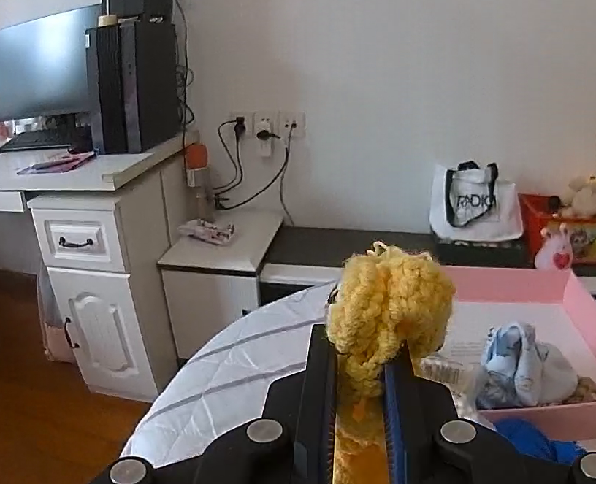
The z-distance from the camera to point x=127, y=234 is 1.128 metres.
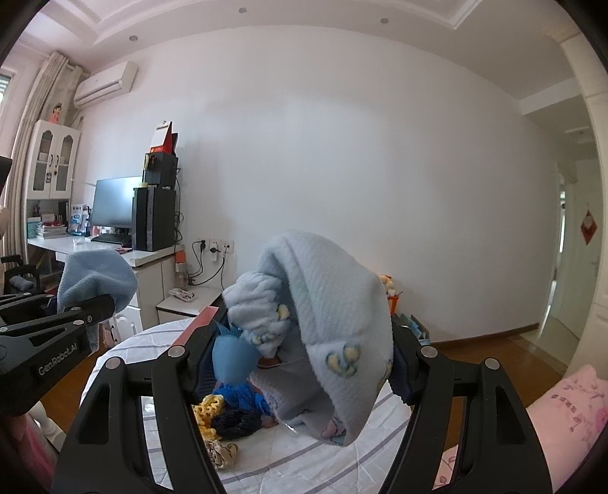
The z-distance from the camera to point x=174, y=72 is 1.333 metres.
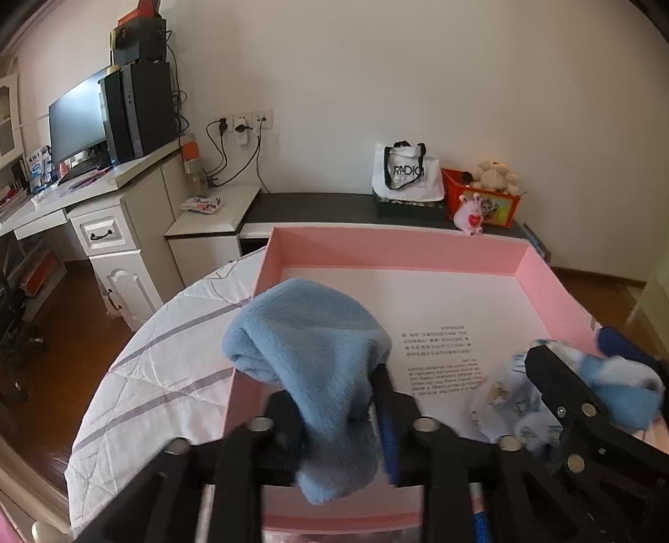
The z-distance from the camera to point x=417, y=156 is 0.961 metres.
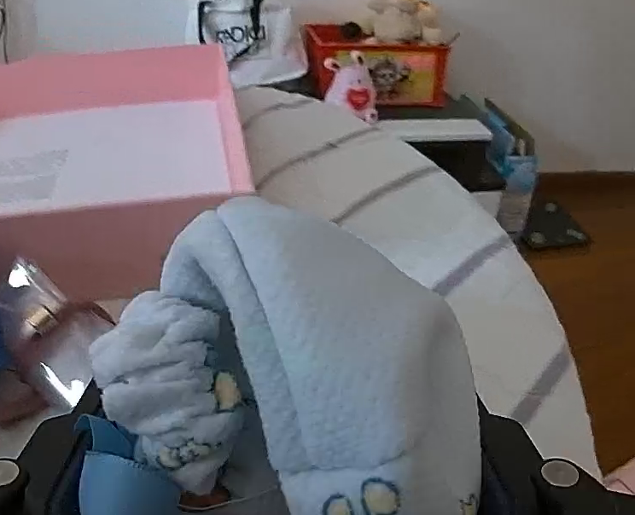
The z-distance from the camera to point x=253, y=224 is 0.082 metres.
